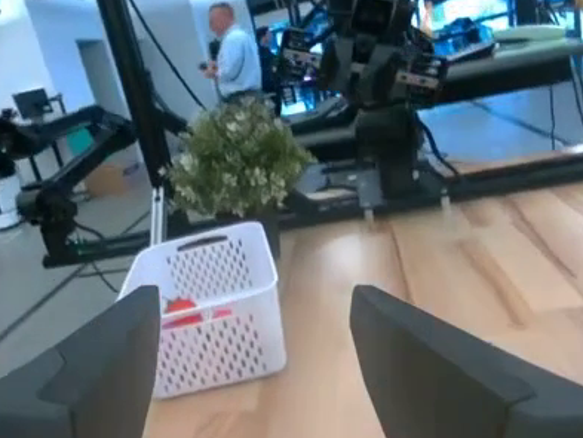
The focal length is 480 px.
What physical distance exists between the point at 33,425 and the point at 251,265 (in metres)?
0.53

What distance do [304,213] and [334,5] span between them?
31.0 cm

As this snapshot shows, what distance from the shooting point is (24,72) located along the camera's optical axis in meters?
4.71

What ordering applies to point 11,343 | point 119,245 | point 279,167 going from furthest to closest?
point 11,343
point 119,245
point 279,167

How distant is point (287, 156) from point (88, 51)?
206.68 inches

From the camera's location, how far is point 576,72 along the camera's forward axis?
1.08 metres

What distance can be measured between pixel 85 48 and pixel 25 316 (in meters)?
3.50

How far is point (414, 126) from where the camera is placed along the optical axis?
28.11 inches

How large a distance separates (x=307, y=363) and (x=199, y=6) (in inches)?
178.39

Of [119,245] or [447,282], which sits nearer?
[447,282]

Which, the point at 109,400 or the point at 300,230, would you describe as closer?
the point at 109,400

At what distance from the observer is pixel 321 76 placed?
548 millimetres

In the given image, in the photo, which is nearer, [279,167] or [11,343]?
[279,167]

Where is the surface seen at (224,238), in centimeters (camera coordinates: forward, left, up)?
(56.6, 8.0, -2.3)

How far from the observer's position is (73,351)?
0.07 metres

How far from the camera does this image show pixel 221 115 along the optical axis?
60.8 cm

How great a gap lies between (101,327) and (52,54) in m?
5.68

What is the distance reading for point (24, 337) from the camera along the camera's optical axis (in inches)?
93.52

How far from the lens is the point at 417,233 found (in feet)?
2.17

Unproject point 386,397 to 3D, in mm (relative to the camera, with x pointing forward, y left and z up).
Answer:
(94, -17, -33)

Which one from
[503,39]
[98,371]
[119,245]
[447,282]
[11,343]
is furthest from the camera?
[11,343]

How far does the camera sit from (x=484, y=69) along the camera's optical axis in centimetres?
106.2

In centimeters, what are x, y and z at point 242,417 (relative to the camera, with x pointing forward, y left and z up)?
(37.7, 3.9, -15.7)
